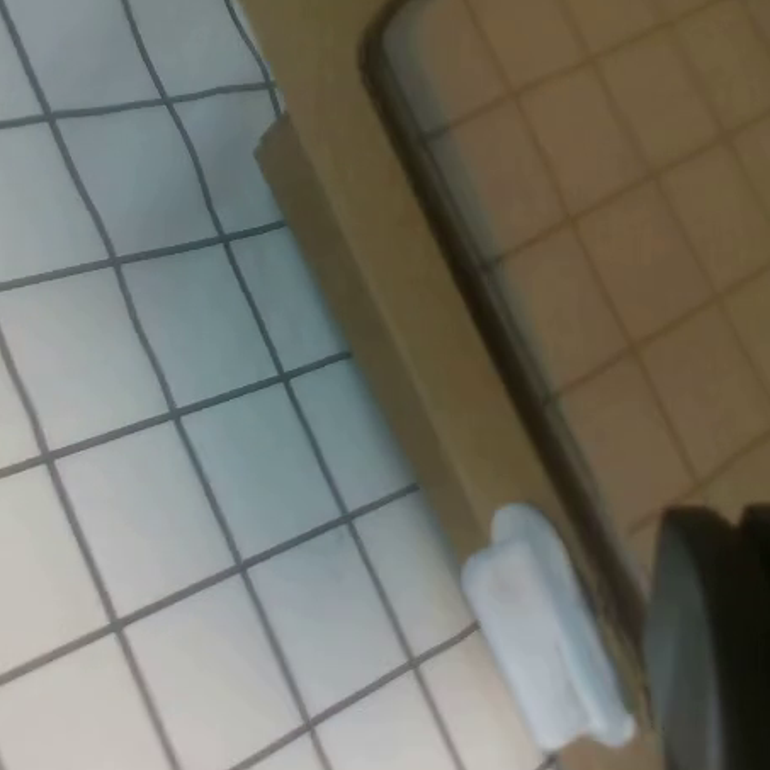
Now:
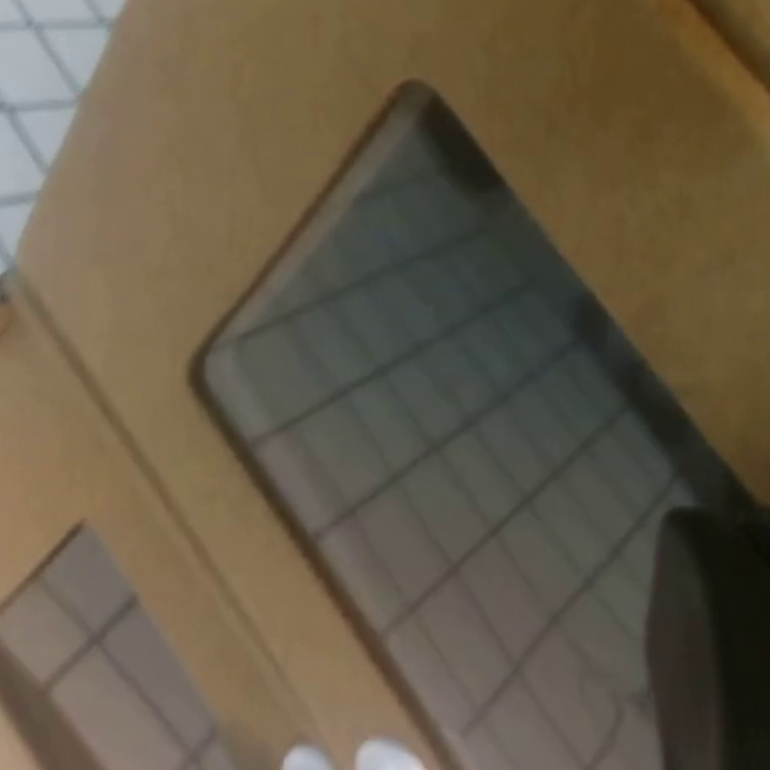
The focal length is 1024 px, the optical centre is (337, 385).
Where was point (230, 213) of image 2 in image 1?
out of view
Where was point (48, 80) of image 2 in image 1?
out of view
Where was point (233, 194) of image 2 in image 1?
out of view
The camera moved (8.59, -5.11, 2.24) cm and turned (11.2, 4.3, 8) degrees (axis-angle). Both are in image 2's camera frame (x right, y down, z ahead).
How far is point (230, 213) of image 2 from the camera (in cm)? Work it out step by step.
In image 1: out of view, so can't triangulate
Depth by eye ≈ 16.5 cm
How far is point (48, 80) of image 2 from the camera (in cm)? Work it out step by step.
In image 1: out of view, so can't triangulate
Depth by eye ≈ 50.3 cm
